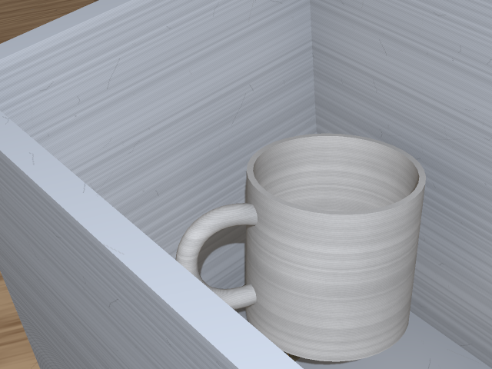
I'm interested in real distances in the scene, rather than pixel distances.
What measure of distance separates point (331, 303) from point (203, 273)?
11.4cm

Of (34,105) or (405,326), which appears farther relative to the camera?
(405,326)

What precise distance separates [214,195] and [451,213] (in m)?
0.12

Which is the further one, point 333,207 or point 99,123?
point 333,207

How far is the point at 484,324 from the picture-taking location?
17.16 inches

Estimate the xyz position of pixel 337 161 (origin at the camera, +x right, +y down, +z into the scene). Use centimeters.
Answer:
(4.6, -1.1, 42.1)

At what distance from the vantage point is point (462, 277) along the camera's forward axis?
43.2 centimetres

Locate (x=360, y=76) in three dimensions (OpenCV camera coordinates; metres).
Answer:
(0.057, -0.054, 0.417)

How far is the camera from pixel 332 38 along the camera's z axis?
42.0cm

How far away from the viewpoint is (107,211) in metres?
0.25

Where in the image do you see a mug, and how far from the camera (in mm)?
[324,255], 356 mm

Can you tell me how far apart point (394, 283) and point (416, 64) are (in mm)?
100

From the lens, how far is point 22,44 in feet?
1.07

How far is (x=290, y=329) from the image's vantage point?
1.247ft

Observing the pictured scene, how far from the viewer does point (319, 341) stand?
0.38m

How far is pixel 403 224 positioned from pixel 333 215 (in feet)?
0.11

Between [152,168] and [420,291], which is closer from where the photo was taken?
[152,168]

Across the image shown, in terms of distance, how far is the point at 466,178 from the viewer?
0.39m
